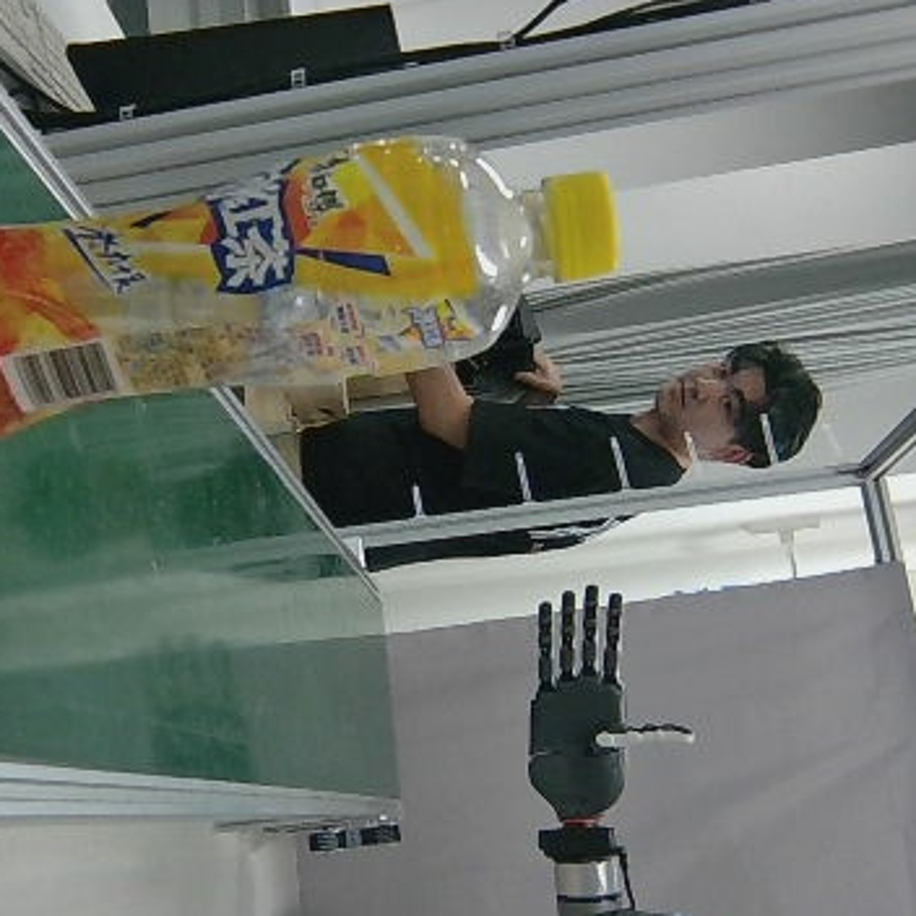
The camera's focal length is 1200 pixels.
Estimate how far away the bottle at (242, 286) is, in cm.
35.5
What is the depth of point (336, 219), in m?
0.34
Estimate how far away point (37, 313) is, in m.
0.35
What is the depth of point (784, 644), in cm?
175.8
